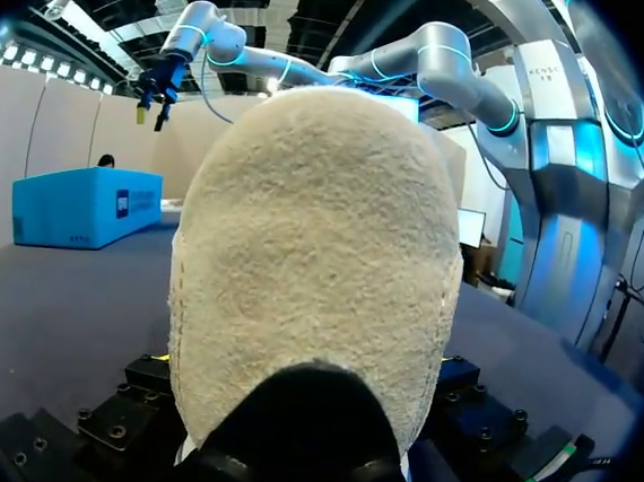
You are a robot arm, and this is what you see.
**Depth-wise, the surface at 188,165 or the surface at 167,272: which comes first? Return JSON.**
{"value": "surface at 167,272"}

**Depth-wise, the surface at 197,129 or the surface at 401,274: which comes first? Return JSON.**
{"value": "surface at 401,274"}

**Depth-wise, the surface at 123,323 or the surface at 368,215: which comes first? Return JSON.**
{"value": "surface at 368,215"}

**depth of the surface at 365,193
[centimeters] Return JSON.**
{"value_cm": 4.4}

